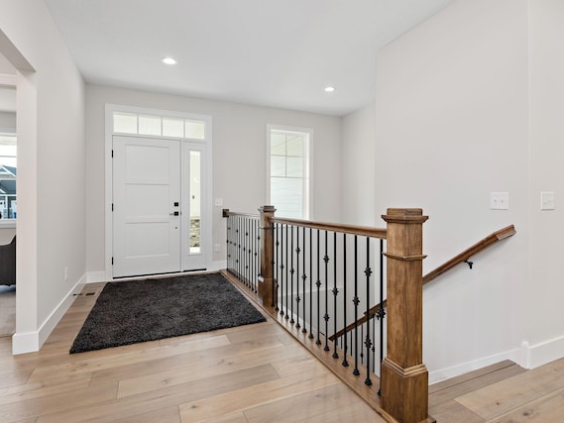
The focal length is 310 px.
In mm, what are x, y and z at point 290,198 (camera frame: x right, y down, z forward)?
(156, -225, 5473)

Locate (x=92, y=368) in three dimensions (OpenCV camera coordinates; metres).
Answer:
(-1.21, 1.00, 2.02)

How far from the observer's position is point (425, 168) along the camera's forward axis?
9.15 feet

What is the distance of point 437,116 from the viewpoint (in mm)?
2679

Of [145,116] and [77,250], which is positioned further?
[145,116]

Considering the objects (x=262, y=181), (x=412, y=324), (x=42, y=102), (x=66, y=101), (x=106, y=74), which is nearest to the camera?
(x=412, y=324)

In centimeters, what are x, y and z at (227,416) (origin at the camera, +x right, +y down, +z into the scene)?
(-27, 101, 155)

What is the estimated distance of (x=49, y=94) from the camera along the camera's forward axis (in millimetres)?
2550

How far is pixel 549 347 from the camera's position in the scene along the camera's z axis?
2.12 m

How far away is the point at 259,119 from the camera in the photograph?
16.9 ft

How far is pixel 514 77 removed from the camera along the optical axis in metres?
2.11

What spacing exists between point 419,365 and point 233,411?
95 cm

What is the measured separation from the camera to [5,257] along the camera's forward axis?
12.0 feet

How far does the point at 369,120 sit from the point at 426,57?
7.39ft

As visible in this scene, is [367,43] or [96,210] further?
[96,210]

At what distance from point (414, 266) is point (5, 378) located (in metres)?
2.44

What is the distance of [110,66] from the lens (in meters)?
3.66

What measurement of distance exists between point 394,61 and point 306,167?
8.48ft

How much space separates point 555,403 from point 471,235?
112 cm

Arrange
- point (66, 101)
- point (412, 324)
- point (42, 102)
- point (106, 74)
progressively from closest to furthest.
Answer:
1. point (412, 324)
2. point (42, 102)
3. point (66, 101)
4. point (106, 74)

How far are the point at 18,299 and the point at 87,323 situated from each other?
0.66m

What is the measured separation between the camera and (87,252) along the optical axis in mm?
4219

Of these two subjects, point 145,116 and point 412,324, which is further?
point 145,116
